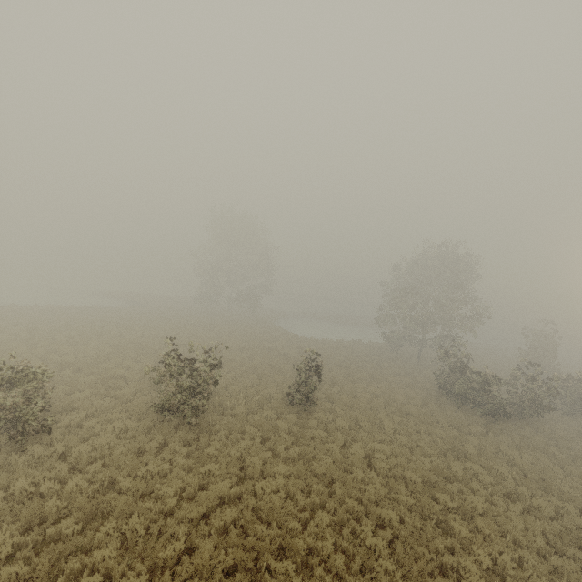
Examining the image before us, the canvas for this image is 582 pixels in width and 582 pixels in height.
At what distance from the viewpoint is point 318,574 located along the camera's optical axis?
289 inches

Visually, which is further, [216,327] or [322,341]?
[322,341]

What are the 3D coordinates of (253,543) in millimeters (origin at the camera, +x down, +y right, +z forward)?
(6667, -997, 7688)

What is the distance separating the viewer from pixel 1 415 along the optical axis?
9656 mm

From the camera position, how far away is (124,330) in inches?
1073

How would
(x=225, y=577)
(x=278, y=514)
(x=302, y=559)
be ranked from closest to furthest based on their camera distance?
(x=225, y=577), (x=302, y=559), (x=278, y=514)

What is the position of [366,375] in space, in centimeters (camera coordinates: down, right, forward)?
(726, 647, 2511)

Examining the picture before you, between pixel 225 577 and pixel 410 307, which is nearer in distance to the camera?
pixel 225 577

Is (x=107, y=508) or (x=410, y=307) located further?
(x=410, y=307)

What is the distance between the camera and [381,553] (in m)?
8.16

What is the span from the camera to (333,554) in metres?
7.84

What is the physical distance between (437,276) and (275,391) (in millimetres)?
25728

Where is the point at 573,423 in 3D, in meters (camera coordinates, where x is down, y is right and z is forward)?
(9.75, 20.82, 21.45)

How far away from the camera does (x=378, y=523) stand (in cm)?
927

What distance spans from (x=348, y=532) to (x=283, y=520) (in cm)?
197

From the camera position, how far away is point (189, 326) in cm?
3334

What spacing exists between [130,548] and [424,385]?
24.2 metres

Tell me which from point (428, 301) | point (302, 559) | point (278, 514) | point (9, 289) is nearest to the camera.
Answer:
point (302, 559)

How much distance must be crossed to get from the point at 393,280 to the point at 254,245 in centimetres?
2270

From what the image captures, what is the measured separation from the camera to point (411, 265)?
114 ft
